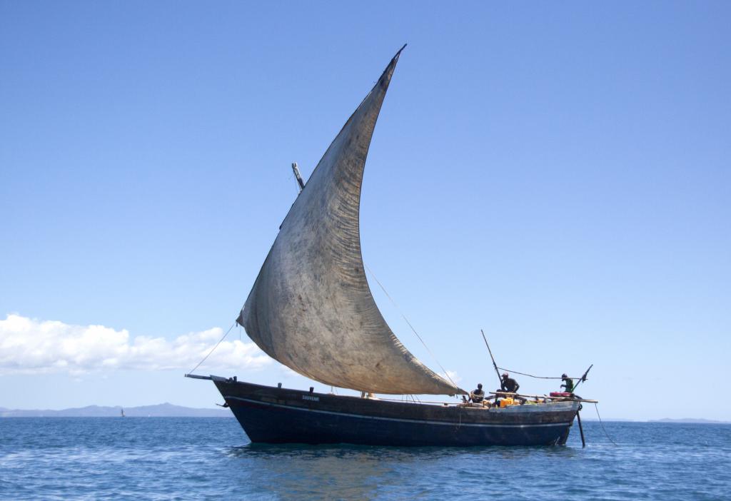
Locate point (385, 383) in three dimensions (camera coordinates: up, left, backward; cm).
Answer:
(-499, -74, -2545)

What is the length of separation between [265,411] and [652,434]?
6451cm

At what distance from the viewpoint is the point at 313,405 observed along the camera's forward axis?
80.5 feet

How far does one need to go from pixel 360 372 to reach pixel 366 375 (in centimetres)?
29

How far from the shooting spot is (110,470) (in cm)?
2244

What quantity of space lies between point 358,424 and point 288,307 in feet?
16.5

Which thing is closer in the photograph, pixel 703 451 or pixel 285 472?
pixel 285 472

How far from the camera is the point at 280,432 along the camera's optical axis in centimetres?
2497

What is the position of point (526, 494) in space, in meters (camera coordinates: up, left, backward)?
(-6.37, -4.21, -17.75)

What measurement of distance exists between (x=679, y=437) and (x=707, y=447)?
23.5m

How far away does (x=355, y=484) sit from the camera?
17281 mm

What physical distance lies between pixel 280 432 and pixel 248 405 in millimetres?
1509

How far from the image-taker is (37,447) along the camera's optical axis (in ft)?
116

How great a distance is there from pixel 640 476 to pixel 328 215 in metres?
14.1

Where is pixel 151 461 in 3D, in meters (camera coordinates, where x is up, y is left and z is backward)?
(-7.96, 8.07, -25.64)

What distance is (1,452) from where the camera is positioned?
31.5 metres

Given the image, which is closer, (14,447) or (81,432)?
(14,447)

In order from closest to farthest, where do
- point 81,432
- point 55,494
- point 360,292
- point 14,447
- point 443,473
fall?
point 55,494, point 443,473, point 360,292, point 14,447, point 81,432

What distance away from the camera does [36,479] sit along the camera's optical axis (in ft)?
66.4

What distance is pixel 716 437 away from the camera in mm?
72000

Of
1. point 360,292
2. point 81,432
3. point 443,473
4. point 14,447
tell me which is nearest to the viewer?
point 443,473

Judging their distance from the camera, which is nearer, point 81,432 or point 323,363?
point 323,363

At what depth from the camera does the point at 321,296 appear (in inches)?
946
